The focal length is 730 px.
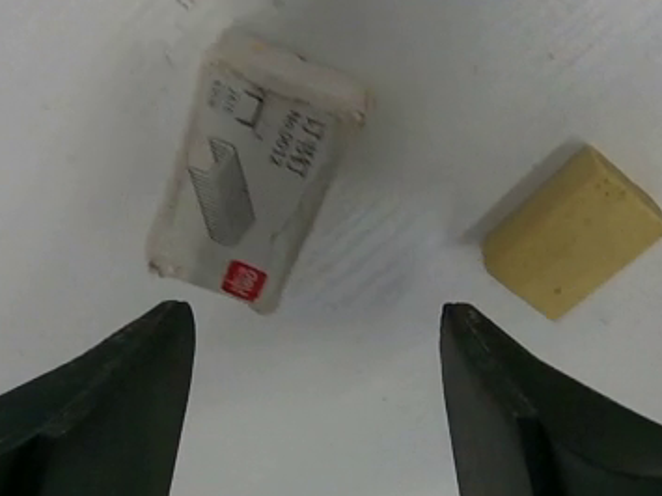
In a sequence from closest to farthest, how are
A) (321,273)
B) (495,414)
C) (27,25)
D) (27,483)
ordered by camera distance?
(27,483)
(495,414)
(27,25)
(321,273)

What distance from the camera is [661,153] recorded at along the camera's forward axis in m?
0.148

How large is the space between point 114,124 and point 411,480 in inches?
4.94

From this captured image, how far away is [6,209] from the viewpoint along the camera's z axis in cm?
17.0

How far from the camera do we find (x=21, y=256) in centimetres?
17.7

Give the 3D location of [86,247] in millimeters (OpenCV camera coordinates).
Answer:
(-58, 0, 174)

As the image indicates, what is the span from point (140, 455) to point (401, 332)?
0.081 meters

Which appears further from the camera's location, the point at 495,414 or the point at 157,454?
the point at 157,454

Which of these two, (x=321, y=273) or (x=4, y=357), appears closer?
(x=321, y=273)

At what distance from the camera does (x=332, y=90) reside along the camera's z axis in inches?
5.36

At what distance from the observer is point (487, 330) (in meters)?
0.123

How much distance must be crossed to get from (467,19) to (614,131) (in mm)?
38

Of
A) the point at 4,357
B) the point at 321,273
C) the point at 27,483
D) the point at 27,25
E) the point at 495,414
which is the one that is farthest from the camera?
the point at 4,357

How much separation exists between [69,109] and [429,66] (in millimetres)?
76

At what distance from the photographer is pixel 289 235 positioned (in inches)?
5.87

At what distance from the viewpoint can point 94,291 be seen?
0.593 ft

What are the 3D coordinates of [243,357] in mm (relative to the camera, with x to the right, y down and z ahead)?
(-22, 28, 187)

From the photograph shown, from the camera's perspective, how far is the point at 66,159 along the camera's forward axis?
0.531 ft

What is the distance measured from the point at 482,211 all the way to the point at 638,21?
0.161 feet

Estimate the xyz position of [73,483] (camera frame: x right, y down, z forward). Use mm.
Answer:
(-31, 28, 87)

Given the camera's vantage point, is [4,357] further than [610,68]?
Yes

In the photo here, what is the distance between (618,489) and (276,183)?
99 millimetres

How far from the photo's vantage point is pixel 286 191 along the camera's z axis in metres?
0.144
